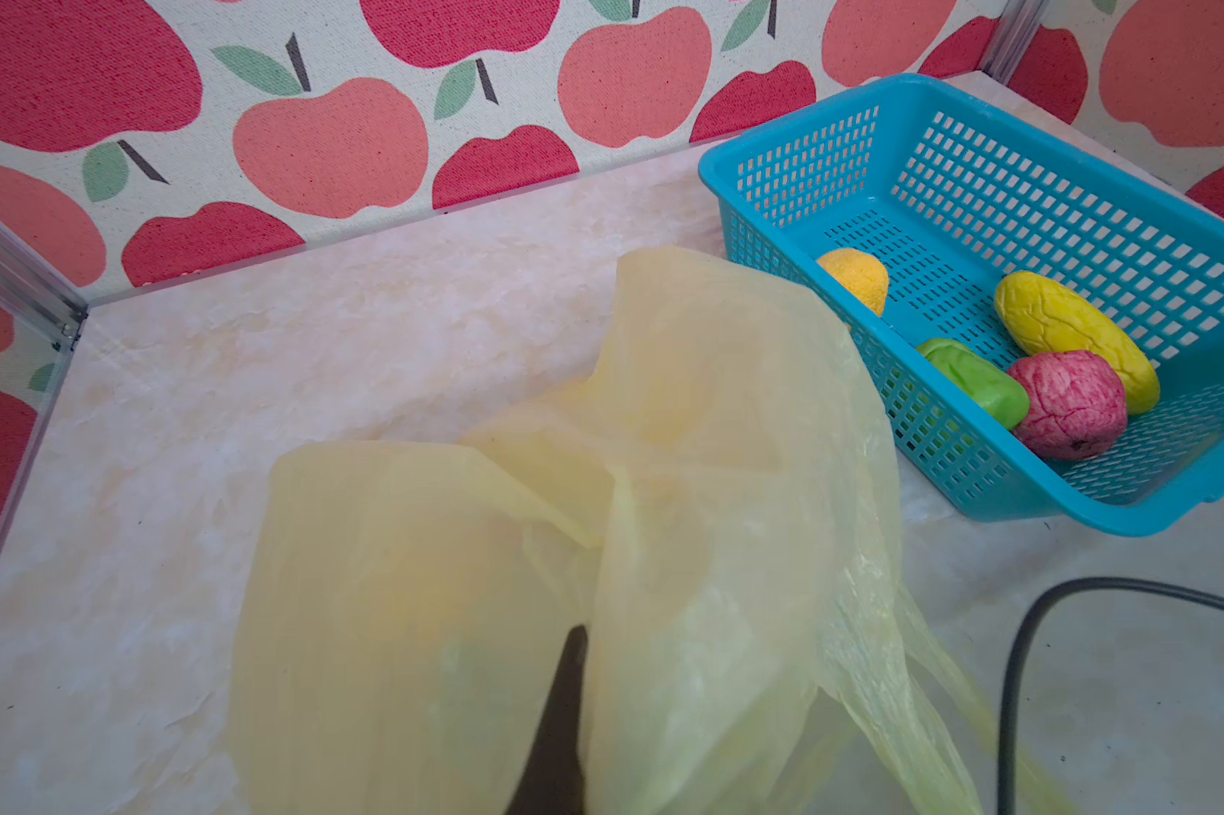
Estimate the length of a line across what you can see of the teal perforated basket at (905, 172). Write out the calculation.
Physical size ~ 27.1 cm
Edge pixels: (916, 464), (1073, 148)
Size in the image = sqrt((1073 - 916)**2 + (464 - 148)**2) = 353 px
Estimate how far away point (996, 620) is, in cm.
30.2
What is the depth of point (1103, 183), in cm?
36.8
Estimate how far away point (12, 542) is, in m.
0.370
